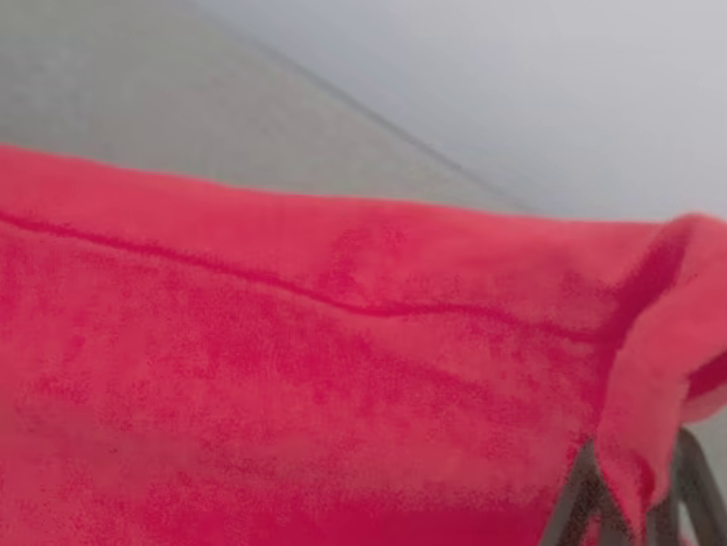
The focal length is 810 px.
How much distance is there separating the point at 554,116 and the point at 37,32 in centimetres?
24.9

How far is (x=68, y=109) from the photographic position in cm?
38.9

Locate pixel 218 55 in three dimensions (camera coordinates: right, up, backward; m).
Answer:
(-0.064, 0.101, -0.418)

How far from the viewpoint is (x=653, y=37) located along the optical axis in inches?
14.92

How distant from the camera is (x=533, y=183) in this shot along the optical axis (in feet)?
1.719

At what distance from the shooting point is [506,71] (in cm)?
45.8

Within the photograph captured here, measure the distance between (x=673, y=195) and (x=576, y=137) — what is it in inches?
2.63

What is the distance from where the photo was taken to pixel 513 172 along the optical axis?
524 millimetres

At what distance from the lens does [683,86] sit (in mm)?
390

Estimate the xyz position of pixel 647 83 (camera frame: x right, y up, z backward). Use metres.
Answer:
(0.142, 0.099, -0.403)

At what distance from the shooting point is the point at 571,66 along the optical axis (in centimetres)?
42.7

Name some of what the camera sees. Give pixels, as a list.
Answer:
- garment (61, 462)

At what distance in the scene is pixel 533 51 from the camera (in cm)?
43.4
